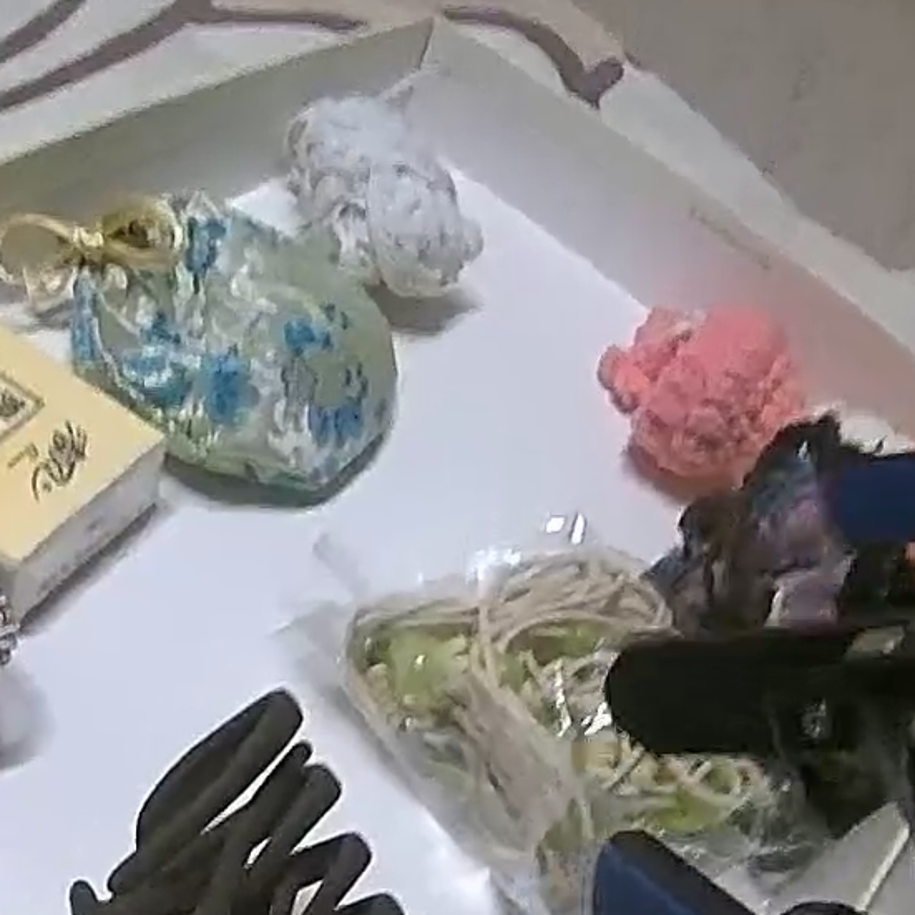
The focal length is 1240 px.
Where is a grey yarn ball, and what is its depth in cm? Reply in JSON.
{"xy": [387, 200], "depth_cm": 34.4}
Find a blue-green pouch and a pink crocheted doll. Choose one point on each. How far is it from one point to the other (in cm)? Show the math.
Blue-green pouch: at (238, 366), depth ≈ 30.0 cm
Pink crocheted doll: at (703, 382), depth ≈ 32.8 cm
Offset in the image plane ≈ 12.7 cm
Depth offset = 32.8 - 30.0 = 2.8 cm
Distance = √(offset in the image plane² + depth offset²) = √(12.7² + 2.8²) = 13.0 cm
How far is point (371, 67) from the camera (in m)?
0.406
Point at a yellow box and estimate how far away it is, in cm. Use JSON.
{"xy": [5, 449], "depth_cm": 27.9}
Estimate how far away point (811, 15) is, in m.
0.654
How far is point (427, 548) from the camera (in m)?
0.321
